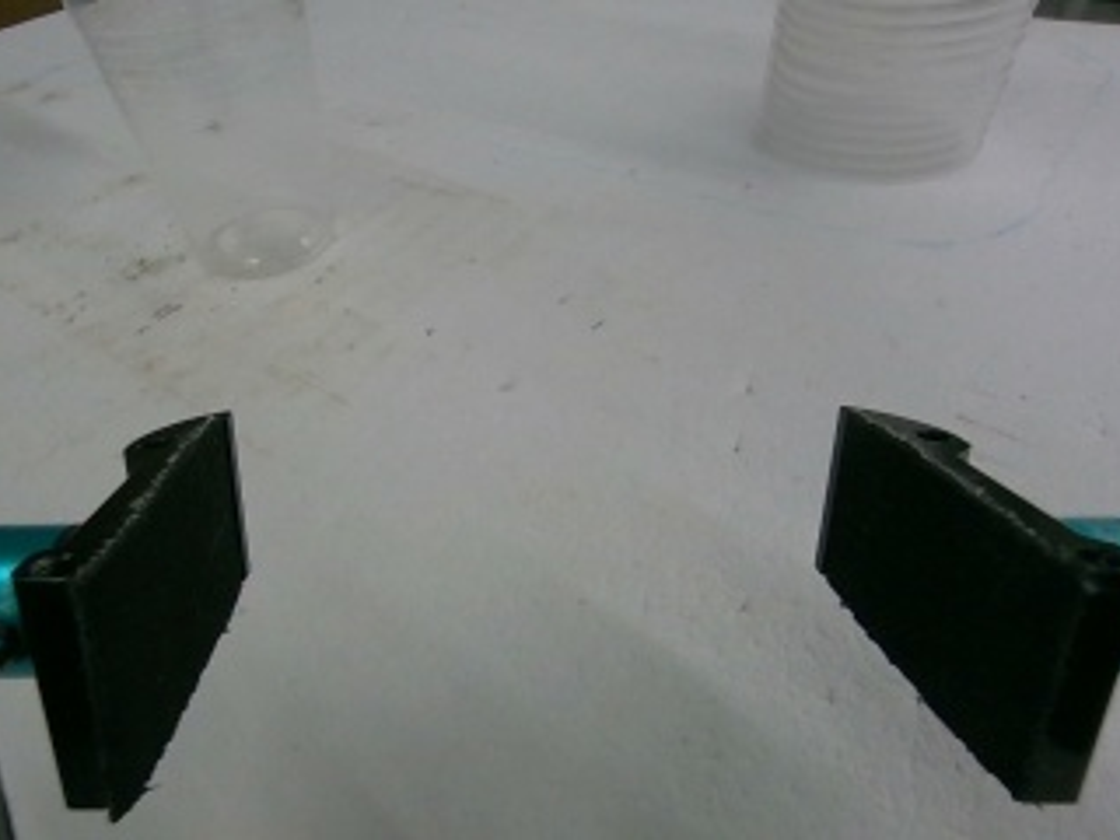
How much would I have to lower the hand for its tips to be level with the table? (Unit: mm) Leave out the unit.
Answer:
38
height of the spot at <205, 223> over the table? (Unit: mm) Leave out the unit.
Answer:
20
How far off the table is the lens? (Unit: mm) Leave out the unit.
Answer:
120
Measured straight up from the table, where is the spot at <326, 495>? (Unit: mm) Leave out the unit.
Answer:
0
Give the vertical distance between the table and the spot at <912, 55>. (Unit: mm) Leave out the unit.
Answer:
36
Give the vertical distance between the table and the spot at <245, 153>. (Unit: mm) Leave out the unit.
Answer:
40
